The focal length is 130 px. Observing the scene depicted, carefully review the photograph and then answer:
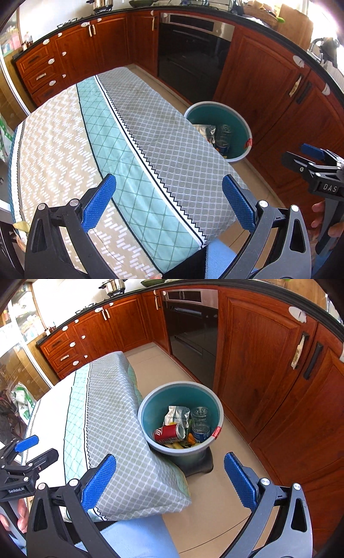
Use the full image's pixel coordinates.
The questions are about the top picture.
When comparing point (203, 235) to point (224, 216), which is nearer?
point (203, 235)

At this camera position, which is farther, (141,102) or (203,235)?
(141,102)

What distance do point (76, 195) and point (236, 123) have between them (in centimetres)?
50.9

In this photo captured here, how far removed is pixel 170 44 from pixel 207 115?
647mm

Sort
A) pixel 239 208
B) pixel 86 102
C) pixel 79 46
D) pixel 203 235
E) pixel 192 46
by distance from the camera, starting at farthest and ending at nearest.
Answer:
pixel 79 46
pixel 192 46
pixel 86 102
pixel 203 235
pixel 239 208

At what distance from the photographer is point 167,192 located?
0.213 m

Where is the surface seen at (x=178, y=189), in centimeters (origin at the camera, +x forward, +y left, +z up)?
(21.8, -1.9, -8.6)

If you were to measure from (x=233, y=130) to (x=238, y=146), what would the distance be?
59 millimetres

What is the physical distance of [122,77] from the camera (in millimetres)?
410

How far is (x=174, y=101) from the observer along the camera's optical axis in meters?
1.065

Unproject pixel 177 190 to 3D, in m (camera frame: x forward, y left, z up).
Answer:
(0.218, -0.017, -0.088)

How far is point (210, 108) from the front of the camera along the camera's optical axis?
44.7 cm

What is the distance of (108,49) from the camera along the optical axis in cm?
101.2

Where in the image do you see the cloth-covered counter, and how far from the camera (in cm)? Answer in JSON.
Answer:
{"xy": [65, 146], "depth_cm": 24.6}

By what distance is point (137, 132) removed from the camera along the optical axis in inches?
11.05

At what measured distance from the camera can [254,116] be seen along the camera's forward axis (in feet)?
1.789

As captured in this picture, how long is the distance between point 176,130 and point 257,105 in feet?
1.557

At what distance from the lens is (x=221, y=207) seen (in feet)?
0.650
